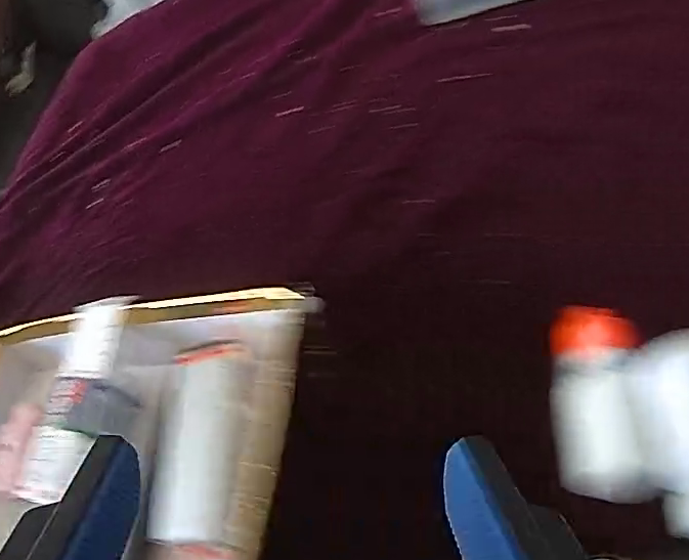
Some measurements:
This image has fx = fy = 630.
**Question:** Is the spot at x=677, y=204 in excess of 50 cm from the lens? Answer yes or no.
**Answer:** No.

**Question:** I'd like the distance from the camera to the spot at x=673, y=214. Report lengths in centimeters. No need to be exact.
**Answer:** I'd estimate 23 cm.

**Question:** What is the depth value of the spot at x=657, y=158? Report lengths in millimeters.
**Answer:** Depth: 249 mm.

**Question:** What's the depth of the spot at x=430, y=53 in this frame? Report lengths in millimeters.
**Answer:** 356 mm from the camera.

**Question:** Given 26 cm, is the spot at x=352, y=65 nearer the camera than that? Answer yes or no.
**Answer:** No.

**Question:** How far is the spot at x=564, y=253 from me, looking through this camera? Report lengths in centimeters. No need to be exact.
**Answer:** It's 25 cm away.

